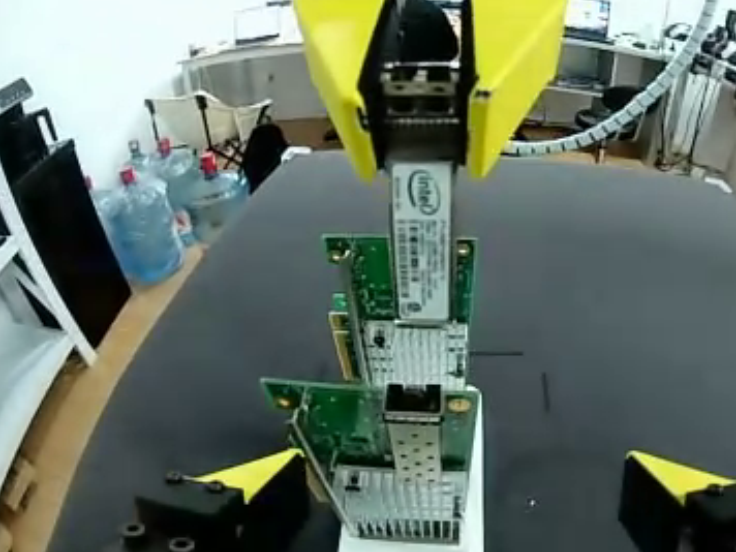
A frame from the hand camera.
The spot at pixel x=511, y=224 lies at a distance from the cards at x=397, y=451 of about 37.3 cm.
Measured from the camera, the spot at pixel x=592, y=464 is 22.9 cm away.
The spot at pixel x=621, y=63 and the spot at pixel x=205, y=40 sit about 260.3 cm from each other.
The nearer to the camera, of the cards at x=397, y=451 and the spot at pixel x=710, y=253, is the cards at x=397, y=451.
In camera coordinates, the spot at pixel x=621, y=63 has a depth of 199.4 cm.
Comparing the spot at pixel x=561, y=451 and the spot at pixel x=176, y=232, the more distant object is the spot at pixel x=176, y=232.
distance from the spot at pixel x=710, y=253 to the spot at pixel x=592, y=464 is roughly 32.2 cm
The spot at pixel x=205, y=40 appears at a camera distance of 245.9 cm.
